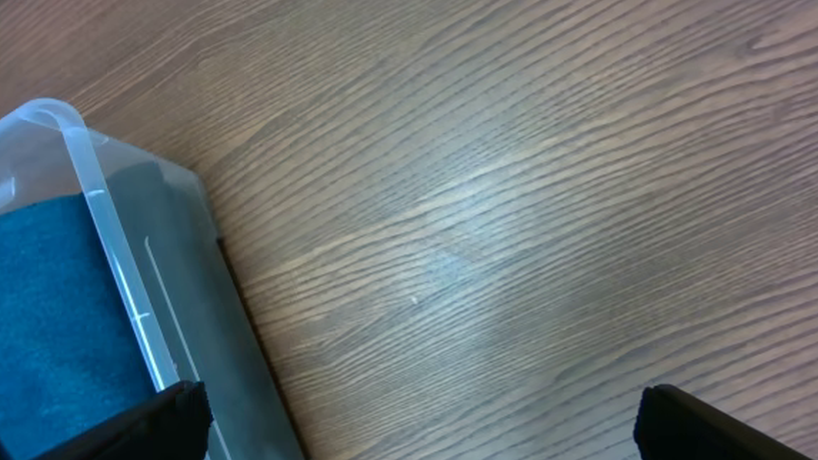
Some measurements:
The blue cloth seen at (57, 363) is positioned to the gripper's left.
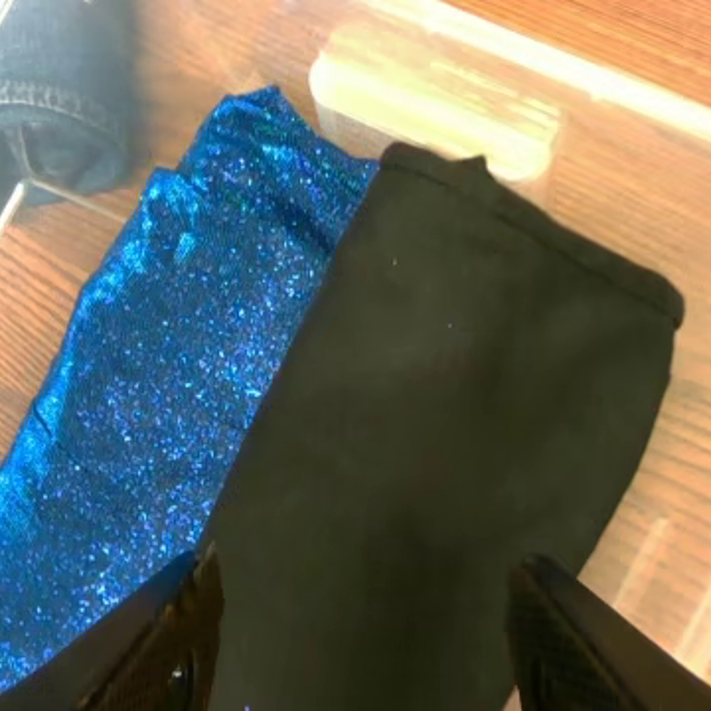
The black cloth seen at (449, 437) is positioned to the gripper's right.
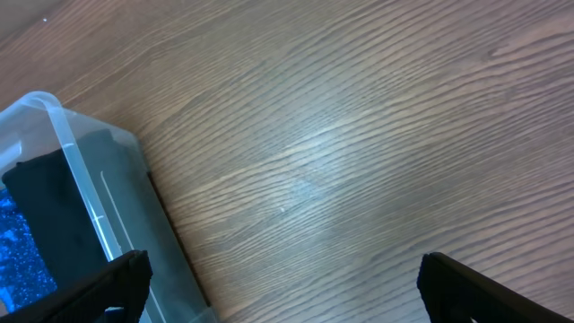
The blue cloth seen at (27, 281) is positioned to the gripper's left.
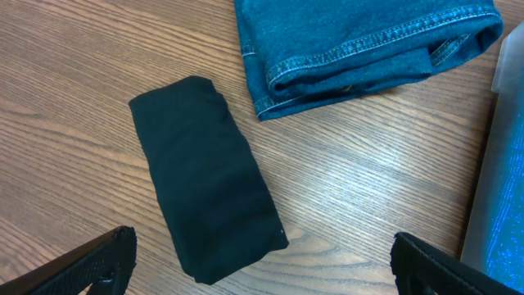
The black cloth seen at (217, 206) is positioned to the gripper's left.
